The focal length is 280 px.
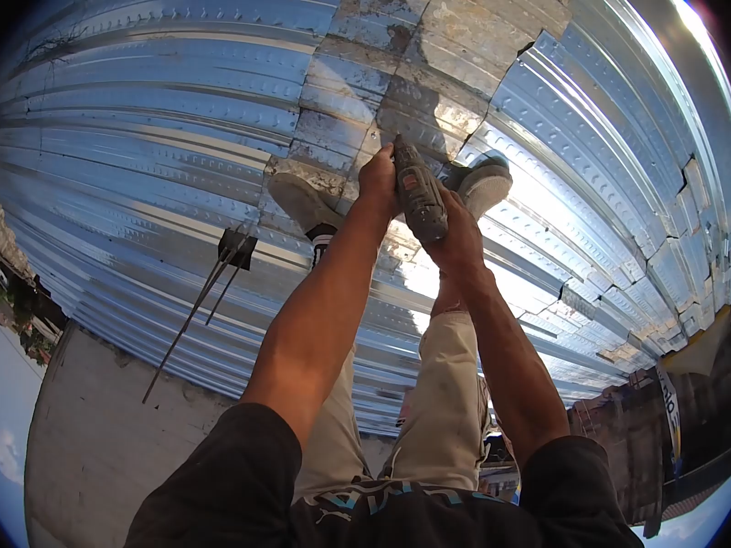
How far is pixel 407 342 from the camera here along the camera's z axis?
1162 millimetres

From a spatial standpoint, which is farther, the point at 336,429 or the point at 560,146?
the point at 560,146

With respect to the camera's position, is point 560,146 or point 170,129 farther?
point 170,129

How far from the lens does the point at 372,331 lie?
1134 millimetres

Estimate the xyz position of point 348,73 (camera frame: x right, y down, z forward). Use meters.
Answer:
(-0.031, -0.388, 0.441)

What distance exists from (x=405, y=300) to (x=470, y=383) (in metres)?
0.617

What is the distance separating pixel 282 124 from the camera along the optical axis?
1.912ft

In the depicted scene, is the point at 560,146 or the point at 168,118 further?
the point at 168,118

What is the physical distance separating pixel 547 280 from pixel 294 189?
0.858 m

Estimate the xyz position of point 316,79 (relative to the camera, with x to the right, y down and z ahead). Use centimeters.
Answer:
(-9.5, -39.0, 45.8)

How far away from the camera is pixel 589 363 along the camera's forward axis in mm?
1218

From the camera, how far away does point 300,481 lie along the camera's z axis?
0.342 m

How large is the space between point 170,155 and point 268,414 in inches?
30.30

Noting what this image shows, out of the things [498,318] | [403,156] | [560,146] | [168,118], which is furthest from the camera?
[168,118]

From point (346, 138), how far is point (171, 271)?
922 mm

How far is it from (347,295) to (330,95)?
42.9 cm

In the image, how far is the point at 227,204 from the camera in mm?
781

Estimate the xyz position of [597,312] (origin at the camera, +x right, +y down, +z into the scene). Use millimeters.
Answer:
(999, 148, 893)

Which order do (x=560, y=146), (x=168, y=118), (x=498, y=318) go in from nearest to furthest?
(x=498, y=318), (x=560, y=146), (x=168, y=118)

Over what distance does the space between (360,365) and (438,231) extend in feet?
4.278

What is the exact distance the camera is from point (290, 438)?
0.185 m

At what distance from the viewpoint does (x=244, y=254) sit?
2.817ft

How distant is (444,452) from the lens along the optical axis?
1.266ft
